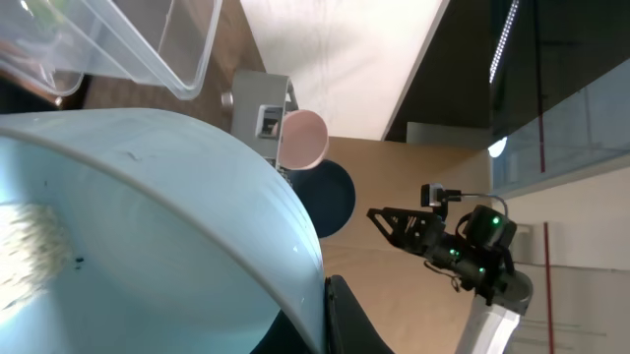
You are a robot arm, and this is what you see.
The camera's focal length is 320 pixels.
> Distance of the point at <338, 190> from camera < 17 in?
Nope.
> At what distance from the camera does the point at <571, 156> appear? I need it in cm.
Approximately 204.8 cm.
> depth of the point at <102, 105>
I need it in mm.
Approximately 275 mm.
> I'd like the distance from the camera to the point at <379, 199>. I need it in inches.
47.1 in.
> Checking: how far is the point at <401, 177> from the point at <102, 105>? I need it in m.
Close to 1.064 m.
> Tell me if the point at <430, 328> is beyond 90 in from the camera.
Nope.
